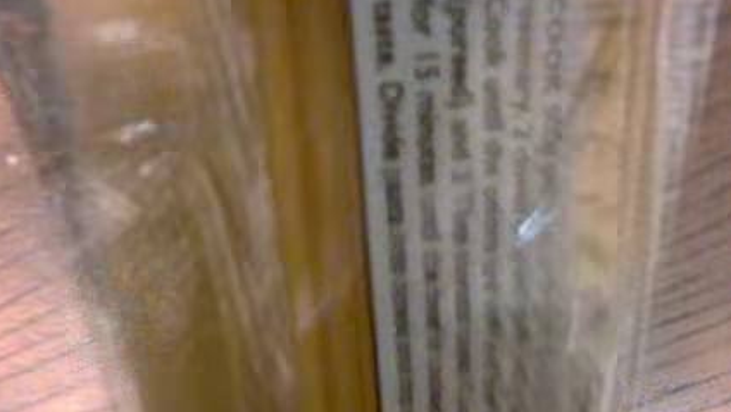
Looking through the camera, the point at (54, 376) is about 3.9 inches away.
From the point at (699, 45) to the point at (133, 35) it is 3.1 inches.
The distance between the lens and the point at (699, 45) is 3.0 inches.
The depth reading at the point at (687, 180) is 3.2 inches.
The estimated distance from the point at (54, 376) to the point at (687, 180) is 4.3 inches.
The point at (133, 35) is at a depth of 3.2 inches.
